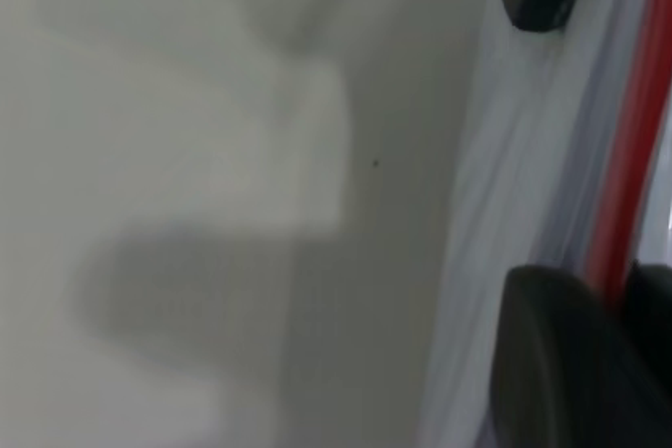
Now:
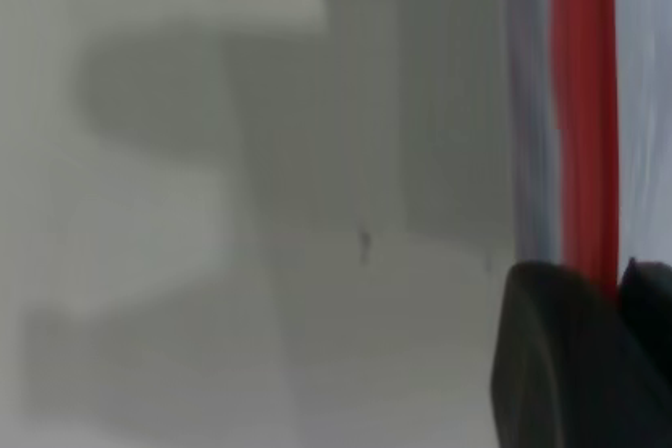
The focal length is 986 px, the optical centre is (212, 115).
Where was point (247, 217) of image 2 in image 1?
out of view
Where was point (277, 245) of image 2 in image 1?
out of view
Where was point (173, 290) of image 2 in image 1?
out of view
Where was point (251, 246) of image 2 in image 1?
out of view
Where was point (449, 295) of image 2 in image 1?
out of view
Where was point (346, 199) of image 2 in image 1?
out of view
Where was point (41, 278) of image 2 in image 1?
out of view
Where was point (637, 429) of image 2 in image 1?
on the gripper
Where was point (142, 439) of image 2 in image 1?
out of view
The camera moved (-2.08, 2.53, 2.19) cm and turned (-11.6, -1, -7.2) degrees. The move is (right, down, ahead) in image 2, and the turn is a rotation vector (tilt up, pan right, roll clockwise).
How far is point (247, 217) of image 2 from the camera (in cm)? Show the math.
Same point in image 1: out of view, so can't triangulate
Depth by eye ≈ 23.8 cm
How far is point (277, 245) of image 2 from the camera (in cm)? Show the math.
Same point in image 1: out of view, so can't triangulate
Depth by eye ≈ 23.8 cm
